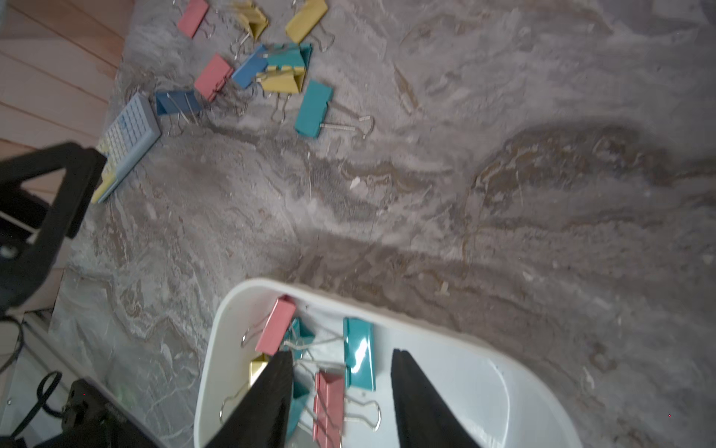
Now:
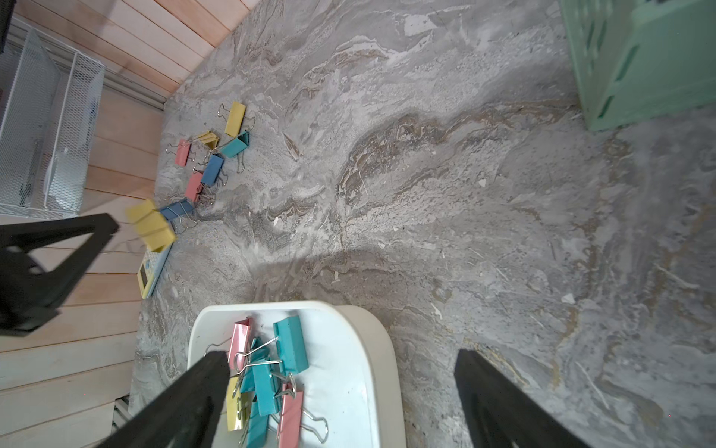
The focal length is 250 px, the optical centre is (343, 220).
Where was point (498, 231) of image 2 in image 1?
[711, 323]
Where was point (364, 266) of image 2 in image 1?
[493, 292]
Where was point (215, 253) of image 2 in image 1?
[234, 186]
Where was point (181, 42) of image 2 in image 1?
out of view
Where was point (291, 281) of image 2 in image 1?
[367, 269]
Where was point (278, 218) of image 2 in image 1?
[359, 180]
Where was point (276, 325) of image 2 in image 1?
[348, 322]
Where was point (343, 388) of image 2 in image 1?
hidden
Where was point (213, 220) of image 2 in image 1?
[237, 139]
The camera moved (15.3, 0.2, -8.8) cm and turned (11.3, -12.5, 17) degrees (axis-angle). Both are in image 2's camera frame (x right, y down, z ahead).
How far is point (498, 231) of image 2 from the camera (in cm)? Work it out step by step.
Match in image 1: (711, 323)
Lens distortion: small, but non-square pixels can throw off triangulation
Estimated depth ≈ 18.3 cm
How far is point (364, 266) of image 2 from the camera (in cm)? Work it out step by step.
Match in image 1: (493, 292)
Lens distortion: small
Corrected for the turn = (493, 292) rotated by (-11.3, 12.5, -17) degrees = (623, 298)
Disparity in x = 623 - 364 = 259 px
Pixels from centre = 623 - 343 = 280 px
Depth = (focal length * move right - pixels from centre * move ahead) / disparity = (250 * 15.3 - 280 * (-8.8)) / 259 = (3825 - (-2464)) / 259 = 6289 / 259 = 24.3 cm
